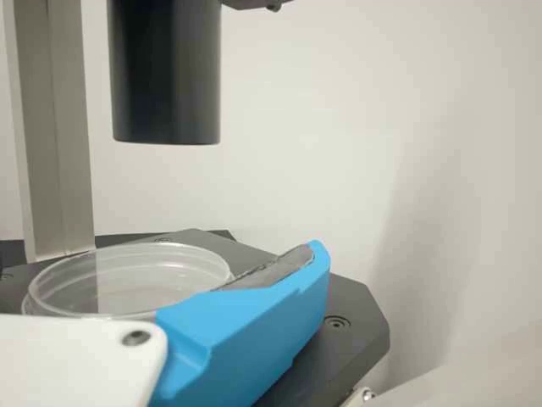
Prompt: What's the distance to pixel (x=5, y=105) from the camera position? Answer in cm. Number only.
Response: 78.9

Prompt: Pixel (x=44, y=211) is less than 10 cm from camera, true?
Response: No

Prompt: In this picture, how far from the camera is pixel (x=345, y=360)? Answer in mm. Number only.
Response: 138

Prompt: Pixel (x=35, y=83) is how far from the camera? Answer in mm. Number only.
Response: 228

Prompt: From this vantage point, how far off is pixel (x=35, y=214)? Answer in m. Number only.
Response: 0.244

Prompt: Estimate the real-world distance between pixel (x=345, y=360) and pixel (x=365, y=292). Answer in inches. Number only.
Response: 2.0

